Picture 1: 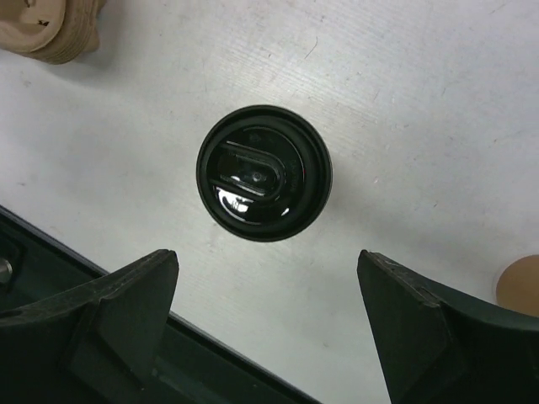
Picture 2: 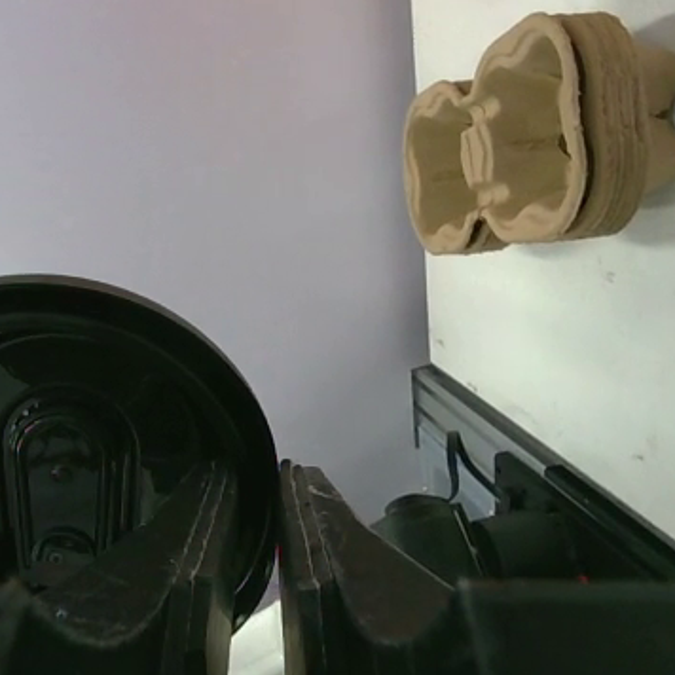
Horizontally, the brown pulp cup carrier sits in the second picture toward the right.
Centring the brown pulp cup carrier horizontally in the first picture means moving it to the right.
